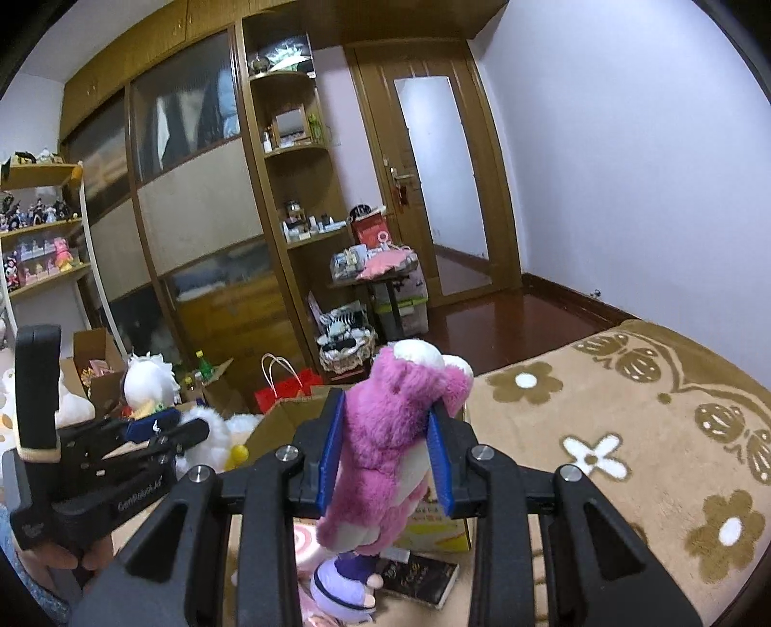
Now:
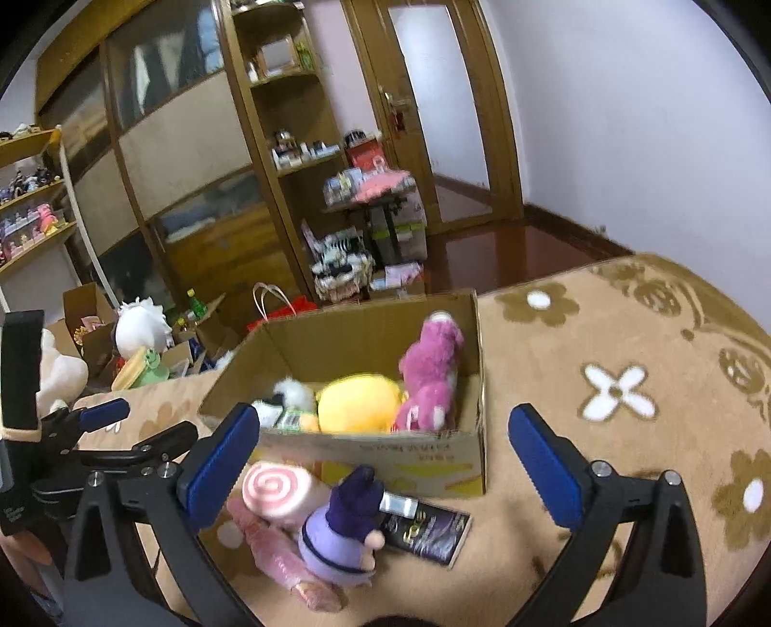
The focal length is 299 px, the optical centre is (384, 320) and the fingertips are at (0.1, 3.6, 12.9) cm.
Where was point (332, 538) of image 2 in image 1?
[339, 580]
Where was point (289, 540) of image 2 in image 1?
[302, 585]
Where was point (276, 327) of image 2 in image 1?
[291, 406]
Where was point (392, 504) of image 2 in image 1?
[390, 552]
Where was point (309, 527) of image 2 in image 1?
[320, 572]
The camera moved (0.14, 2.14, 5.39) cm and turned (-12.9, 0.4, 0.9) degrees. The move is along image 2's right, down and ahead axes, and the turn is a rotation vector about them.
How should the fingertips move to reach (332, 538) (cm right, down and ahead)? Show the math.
Match in image 1: (339, 580)
Lens distortion: too large to triangulate
Estimated depth: about 15.9 cm
Right of the camera: about -3.5 cm
Down from the camera: about 14.7 cm
From the fingertips = (right, down, depth) - fingertips = (-3.5, 14.7, 15.9) - (0.1, 3.6, 12.9) = (-3.6, 11.1, 3.0) cm
Between the fingers? no
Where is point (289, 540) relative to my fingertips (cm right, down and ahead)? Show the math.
Match in image 1: (302, 585)
Lens distortion: too large to triangulate
Estimated depth: about 19.2 cm
Right of the camera: about -8.1 cm
Down from the camera: about 18.6 cm
From the fingertips = (right, down, depth) - fingertips = (-8.1, 18.6, 19.2) - (0.1, 3.6, 12.9) = (-8.2, 15.0, 6.3) cm
Between the fingers? no
